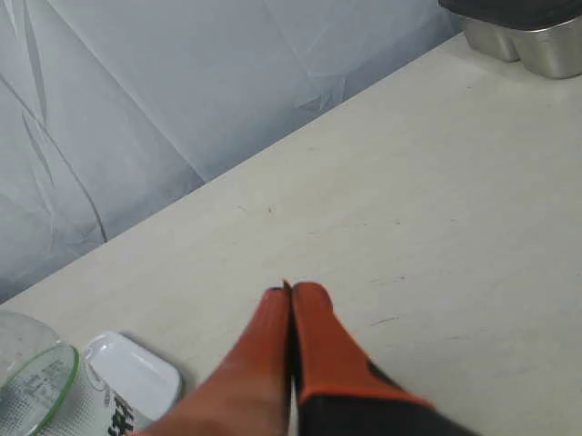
Q1. From where this photo was taken, how far away is the bottle near 32,391?
(a) 7.7 cm (b) 21.3 cm (c) 12.8 cm
A1. (b)

Q2. From where this photo was taken, how far away is point 278,273?
(a) 44.6 cm (b) 24.9 cm (c) 13.9 cm (d) 80.0 cm
A2. (a)

Q3. Compare point 466,159 with point 367,330: which one is closer to the camera?
(a) point 466,159 (b) point 367,330
A3. (b)

